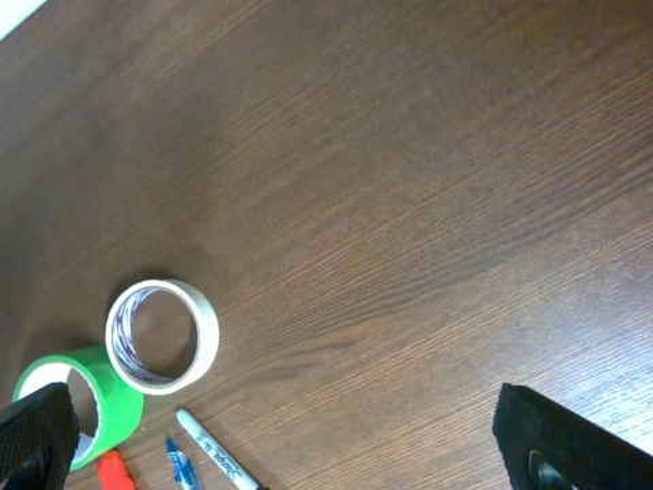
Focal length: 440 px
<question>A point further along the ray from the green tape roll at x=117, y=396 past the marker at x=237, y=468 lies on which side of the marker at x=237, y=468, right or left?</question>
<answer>right</answer>
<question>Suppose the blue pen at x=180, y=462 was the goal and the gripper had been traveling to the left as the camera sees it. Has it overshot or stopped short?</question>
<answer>stopped short</answer>
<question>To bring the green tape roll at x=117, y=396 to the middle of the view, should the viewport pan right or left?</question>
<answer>left</answer>
